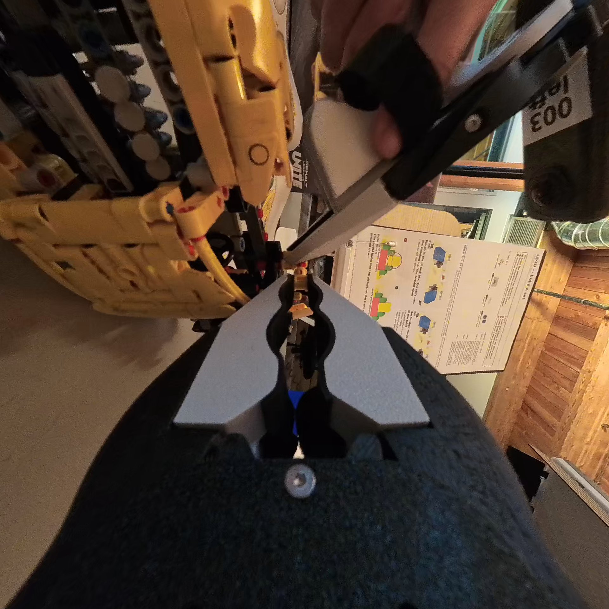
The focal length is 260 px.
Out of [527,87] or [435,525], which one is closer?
[435,525]

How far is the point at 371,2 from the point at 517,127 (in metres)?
4.336

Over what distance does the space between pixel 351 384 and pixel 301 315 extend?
0.090 meters

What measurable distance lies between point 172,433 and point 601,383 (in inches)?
145.64

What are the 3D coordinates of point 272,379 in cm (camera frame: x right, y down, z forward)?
(-0.9, 2.2, 7.5)

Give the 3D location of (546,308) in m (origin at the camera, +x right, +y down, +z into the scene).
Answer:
(3.194, 0.057, 3.378)

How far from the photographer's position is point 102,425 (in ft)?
0.573

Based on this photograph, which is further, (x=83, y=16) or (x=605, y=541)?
(x=605, y=541)

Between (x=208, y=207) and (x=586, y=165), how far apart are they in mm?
183

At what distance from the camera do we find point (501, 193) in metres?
3.334

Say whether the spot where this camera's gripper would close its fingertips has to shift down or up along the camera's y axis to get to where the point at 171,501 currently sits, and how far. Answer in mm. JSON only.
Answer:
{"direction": "down", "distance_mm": 51}

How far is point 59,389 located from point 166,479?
0.145 metres

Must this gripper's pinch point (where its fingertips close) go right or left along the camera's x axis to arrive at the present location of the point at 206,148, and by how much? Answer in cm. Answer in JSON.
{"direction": "left", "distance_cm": 3.1}

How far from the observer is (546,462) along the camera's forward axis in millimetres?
528

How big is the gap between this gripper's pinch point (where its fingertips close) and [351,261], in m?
0.304

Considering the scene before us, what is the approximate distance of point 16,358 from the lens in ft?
0.402

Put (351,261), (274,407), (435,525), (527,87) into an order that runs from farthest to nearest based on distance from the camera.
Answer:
(351,261) → (527,87) → (274,407) → (435,525)

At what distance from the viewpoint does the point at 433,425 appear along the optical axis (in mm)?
63

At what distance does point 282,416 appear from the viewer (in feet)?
0.259

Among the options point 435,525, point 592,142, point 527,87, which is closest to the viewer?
point 435,525

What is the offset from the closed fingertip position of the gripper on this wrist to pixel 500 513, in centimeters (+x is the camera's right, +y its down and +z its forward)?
(3.8, 5.5, -10.4)

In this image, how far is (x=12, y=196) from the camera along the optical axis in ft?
0.311

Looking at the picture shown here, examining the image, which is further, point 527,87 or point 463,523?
point 527,87

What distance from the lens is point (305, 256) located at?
146 millimetres

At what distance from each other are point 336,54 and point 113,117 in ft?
0.365

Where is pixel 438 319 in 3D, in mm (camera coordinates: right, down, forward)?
(267, 30, 511)

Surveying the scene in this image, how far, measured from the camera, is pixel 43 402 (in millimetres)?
137
